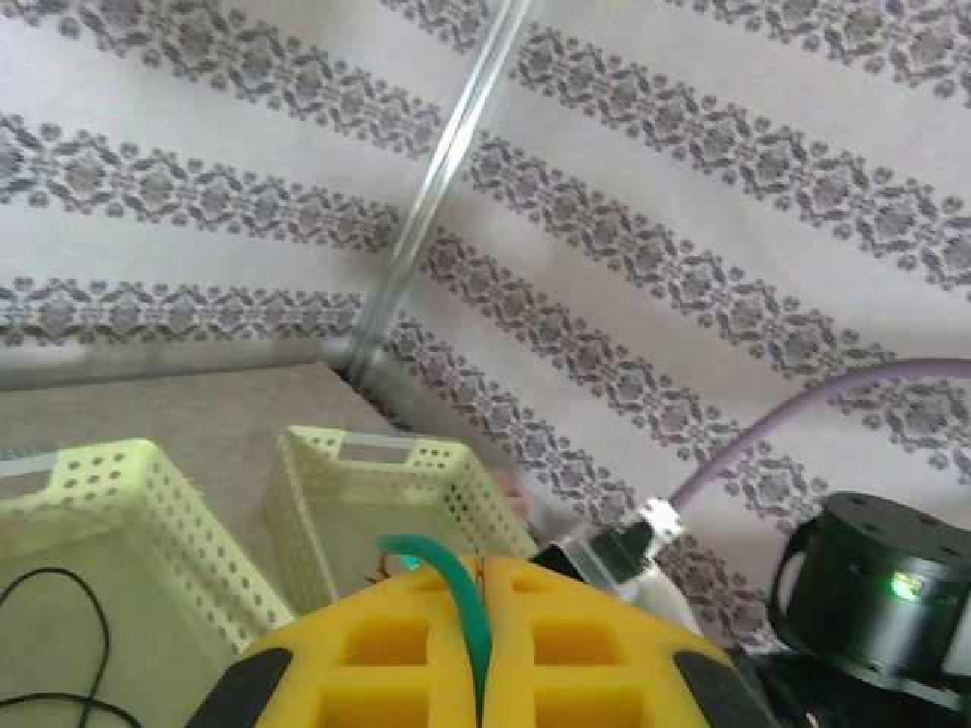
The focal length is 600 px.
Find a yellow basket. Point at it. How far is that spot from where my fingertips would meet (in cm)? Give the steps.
Where the fingertips would meet: pixel (480, 586), depth ~ 9.4 cm
Yellow basket: pixel (345, 489), depth ~ 59.2 cm
Ahead = object depth - fingertip depth = 59.2 - 9.4 = 49.8 cm
Right of the fingertips ~ -13.0 cm
Down from the fingertips ~ 8.5 cm
Straight-line distance = sqrt(ahead**2 + right**2 + down**2) = sqrt(49.8**2 + (-13.0)**2 + 8.5**2) = 52.2 cm
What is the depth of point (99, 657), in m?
0.37
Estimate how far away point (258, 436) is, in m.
0.63
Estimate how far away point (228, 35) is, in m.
0.51
